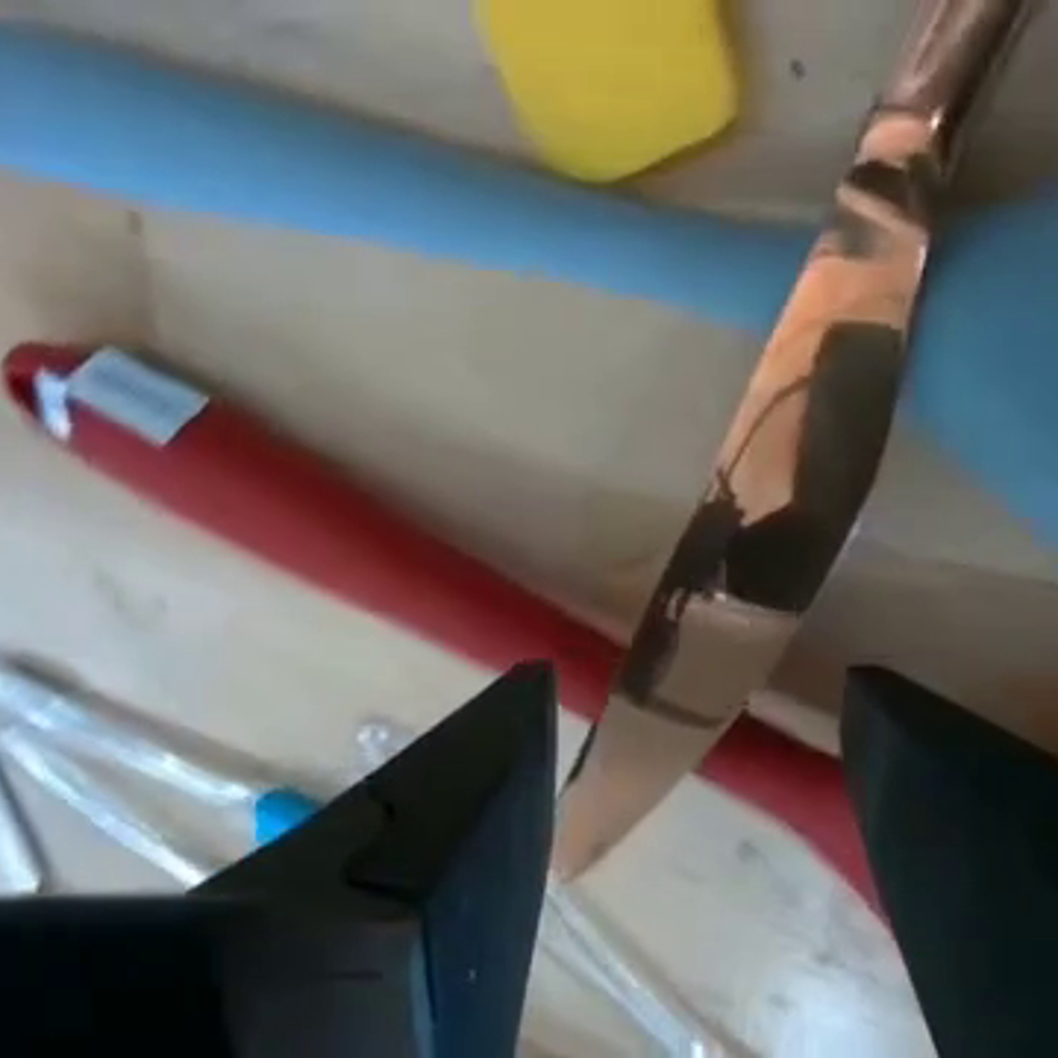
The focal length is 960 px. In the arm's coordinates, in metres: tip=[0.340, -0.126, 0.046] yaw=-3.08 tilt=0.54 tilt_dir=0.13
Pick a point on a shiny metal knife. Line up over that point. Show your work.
Shiny metal knife: pixel (771, 486)
Where the gripper would land: (749, 657)
Offset right in the picture ≈ 0.001 m
Offset up in the picture ≈ 0.023 m
Picture right, in the arm's axes = (cos(yaw), sin(yaw)) = (cos(-3.08), sin(-3.08)) = (-0.998, -0.062)
Picture up, in the arm's axes = (-sin(yaw), cos(yaw)) = (0.062, -0.998)
Move = offset right × picture right + offset up × picture up = 0.001 × (-0.998, -0.062) + 0.023 × (0.062, -0.998) = (0.000, -0.023) m
Goal = tip + move = (0.340, -0.126) + (0.000, -0.023) = (0.340, -0.149) m
Length of the move = √(0.000² + (-0.023)²) = 0.023 m
Lined up before the move (within 0.02 m)? 0.023 ≥ 0.02, so no
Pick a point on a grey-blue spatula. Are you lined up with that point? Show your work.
Grey-blue spatula: pixel (553, 218)
Where the gripper would land: (749, 657)
Offset right in the picture ≈ -0.039 m
Offset up in the picture ≈ 0.050 m
Picture right, in the arm's axes = (cos(yaw), sin(yaw)) = (cos(-3.08), sin(-3.08)) = (-0.998, -0.062)
Picture up, in the arm's axes = (-sin(yaw), cos(yaw)) = (0.062, -0.998)
Move = offset right × picture right + offset up × picture up = -0.039 × (-0.998, -0.062) + 0.050 × (0.062, -0.998) = (0.042, -0.047) m
Goal = tip + move = (0.340, -0.126) + (0.042, -0.047) = (0.382, -0.173) m
Length of the move = √(0.042² + (-0.047)²) = 0.063 m
Lined up (within 0.02 m)? 0.063 ≥ 0.02, so no
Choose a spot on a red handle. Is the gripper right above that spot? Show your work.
Red handle: pixel (348, 545)
Where the gripper would land: (749, 657)
Offset right in the picture ≈ -0.076 m
Offset up in the picture ≈ -0.002 m
Picture right, in the arm's axes = (cos(yaw), sin(yaw)) = (cos(-3.08), sin(-3.08)) = (-0.998, -0.062)
Picture up, in the arm's axes = (-sin(yaw), cos(yaw)) = (0.062, -0.998)
Move = offset right × picture right + offset up × picture up = -0.076 × (-0.998, -0.062) + (-0.002) × (0.062, -0.998) = (0.076, 0.007) m
Goal = tip + move = (0.340, -0.126) + (0.076, 0.007) = (0.416, -0.119) m
Length of the move = √(0.076² + 0.007²) = 0.076 m
Lined up (within 0.02 m)? 0.076 ≥ 0.02, so no
